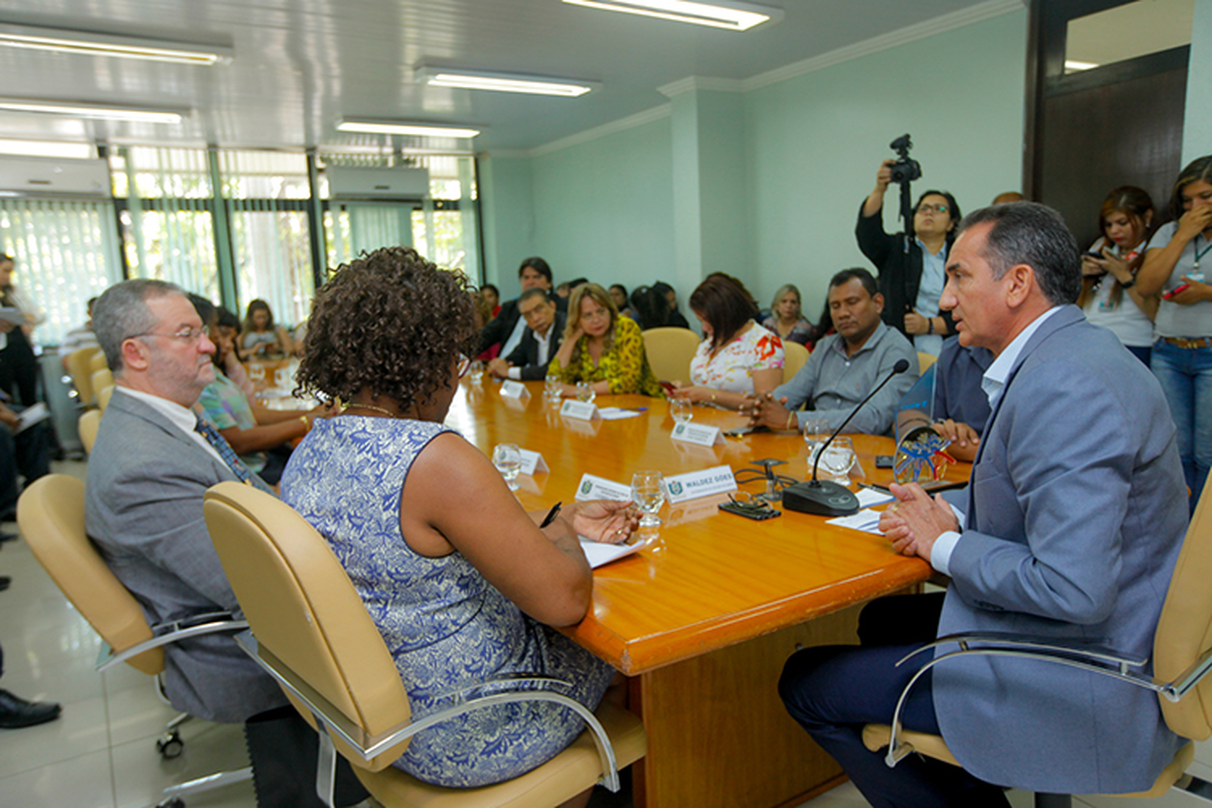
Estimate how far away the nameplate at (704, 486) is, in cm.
193.6
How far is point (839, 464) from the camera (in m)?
1.924
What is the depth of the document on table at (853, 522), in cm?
165.6
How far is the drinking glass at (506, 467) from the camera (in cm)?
204.9
